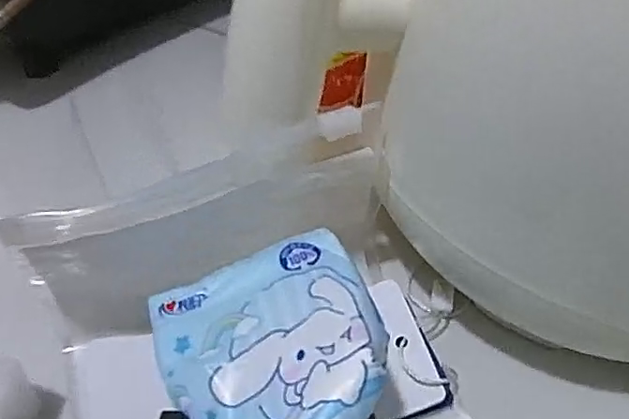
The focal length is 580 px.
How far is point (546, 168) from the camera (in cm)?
12.3
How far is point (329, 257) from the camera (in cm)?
13.8
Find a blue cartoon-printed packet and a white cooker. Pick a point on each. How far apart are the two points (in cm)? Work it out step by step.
Blue cartoon-printed packet: at (284, 381), depth ≈ 11.8 cm
White cooker: at (612, 100), depth ≈ 10.3 cm
Difference across the image ≈ 9.3 cm
Depth difference = 11.8 - 10.3 = 1.5 cm
Total distance = √(difference across the image² + depth difference²) = √(9.3² + 1.5²) = 9.4 cm
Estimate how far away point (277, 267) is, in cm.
14.0
